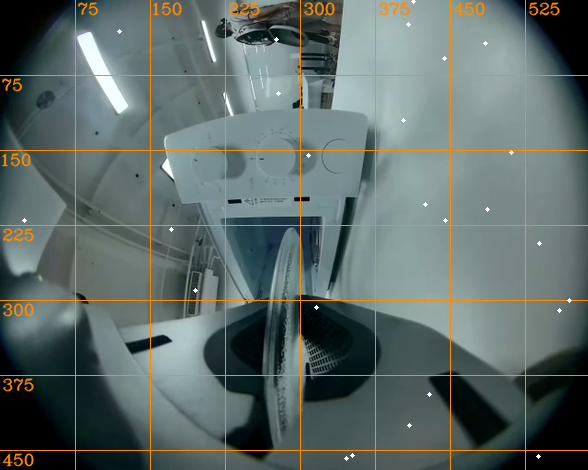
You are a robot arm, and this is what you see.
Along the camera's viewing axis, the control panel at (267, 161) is five inches out.
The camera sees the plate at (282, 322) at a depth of three inches.
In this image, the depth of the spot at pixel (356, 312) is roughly three inches.
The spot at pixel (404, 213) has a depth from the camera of four inches.
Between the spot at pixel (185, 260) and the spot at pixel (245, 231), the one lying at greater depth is the spot at pixel (185, 260).
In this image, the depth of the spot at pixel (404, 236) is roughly four inches.
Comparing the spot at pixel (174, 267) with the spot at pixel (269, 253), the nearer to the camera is the spot at pixel (269, 253).
